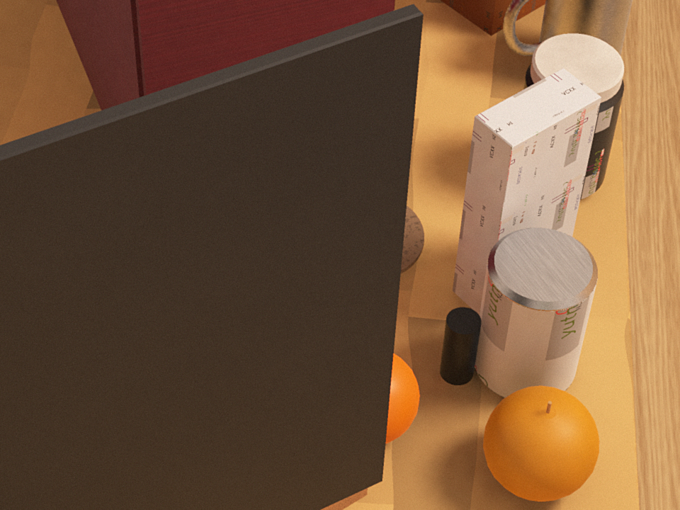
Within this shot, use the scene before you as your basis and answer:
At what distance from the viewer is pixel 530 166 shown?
1.039m

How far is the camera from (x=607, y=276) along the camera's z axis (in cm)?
117.3

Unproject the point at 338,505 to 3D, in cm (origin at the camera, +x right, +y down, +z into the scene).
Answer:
(-0.1, 16.5, 101.9)

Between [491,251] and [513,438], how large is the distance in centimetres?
13.0

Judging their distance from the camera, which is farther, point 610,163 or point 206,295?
point 610,163

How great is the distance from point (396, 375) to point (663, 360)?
126.3 centimetres

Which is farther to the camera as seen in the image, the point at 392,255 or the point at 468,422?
the point at 468,422

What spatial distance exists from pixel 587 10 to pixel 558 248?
285 millimetres

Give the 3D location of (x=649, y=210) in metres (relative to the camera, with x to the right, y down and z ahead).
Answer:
(0.485, -0.070, 2.417)

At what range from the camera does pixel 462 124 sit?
4.204 feet

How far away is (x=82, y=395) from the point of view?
712mm

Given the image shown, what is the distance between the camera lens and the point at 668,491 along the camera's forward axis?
2066mm

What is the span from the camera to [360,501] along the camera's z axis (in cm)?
103.2

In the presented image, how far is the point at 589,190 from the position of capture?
1.216m

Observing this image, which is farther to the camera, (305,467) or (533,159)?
(533,159)

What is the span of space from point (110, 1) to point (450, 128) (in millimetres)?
321

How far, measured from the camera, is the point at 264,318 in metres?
0.743
